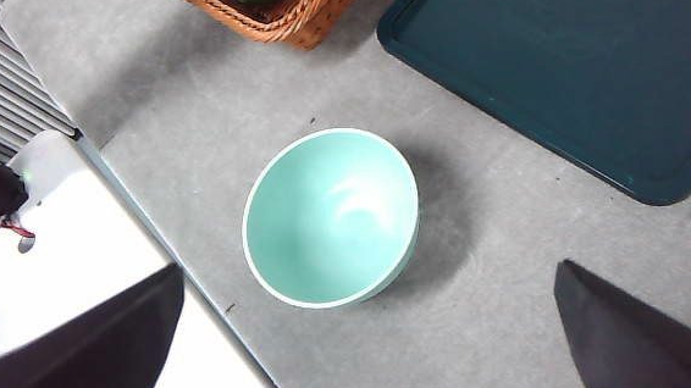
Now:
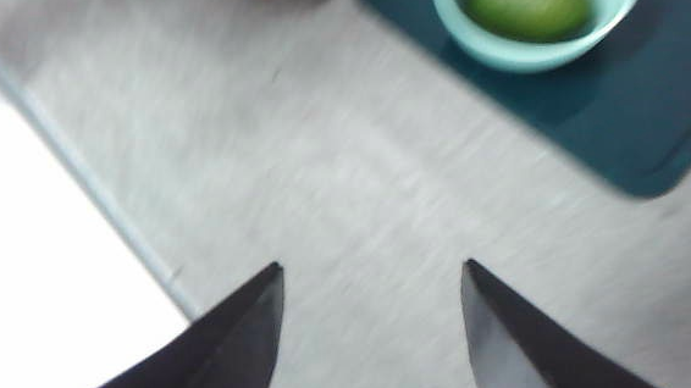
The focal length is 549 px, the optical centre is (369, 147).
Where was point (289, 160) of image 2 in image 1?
[326, 194]
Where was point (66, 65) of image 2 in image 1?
[138, 129]
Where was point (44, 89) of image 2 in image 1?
[118, 154]
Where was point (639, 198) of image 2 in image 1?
[658, 203]
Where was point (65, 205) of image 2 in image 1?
[137, 250]
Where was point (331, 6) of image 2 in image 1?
[360, 53]
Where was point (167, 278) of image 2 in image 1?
[223, 310]
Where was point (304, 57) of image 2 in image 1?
[336, 102]
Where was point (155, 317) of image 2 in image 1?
[213, 346]
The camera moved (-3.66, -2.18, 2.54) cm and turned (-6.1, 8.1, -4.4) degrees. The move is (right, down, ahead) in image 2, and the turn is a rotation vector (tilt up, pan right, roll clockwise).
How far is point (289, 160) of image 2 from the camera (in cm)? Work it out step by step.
Same point in image 1: (326, 194)
Lens distortion: small
With the camera's turn undone = (326, 194) rotated by (6.1, -8.1, 4.4) degrees = (245, 129)
Parallax in x = 245 - 289 = -44 px
Pixels from centre = 245 - 369 = -124 px
Depth = (focal length * move right - pixels from centre * move ahead) / parallax = (549 * (-3.66) - (-124) * 2.54) / (-44) = (-2009.34 - (-314.96)) / (-44) = -1694.38 / (-44) = 38.5 cm
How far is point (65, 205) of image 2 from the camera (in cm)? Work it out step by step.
Same point in image 1: (137, 250)
Lens distortion: small
With the camera's turn undone = (137, 250) rotated by (6.1, -8.1, 4.4) degrees = (37, 174)
Parallax in y = 174 - 205 = -31 px
Pixels from centre = 174 - 147 = 27 px
Depth = (focal length * move down - pixels from centre * move ahead) / parallax = (549 * (-2.18) - 27 * 2.54) / (-31) = (-1196.82 - 68.58) / (-31) = -1265.4 / (-31) = 40.8 cm
